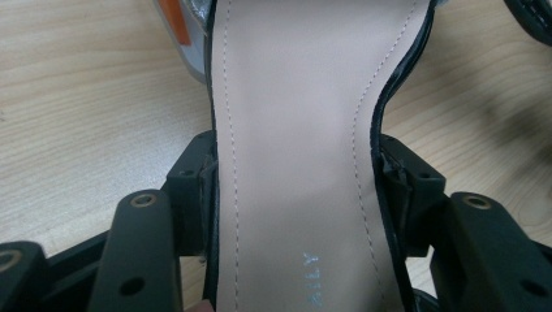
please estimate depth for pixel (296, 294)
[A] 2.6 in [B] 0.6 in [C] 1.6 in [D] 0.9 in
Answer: A
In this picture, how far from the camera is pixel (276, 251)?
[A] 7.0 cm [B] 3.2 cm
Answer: A
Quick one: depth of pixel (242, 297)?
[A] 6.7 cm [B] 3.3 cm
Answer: A
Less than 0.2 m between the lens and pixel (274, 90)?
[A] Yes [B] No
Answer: A
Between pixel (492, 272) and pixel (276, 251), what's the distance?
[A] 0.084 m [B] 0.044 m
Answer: B
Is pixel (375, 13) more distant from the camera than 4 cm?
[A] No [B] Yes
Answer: B
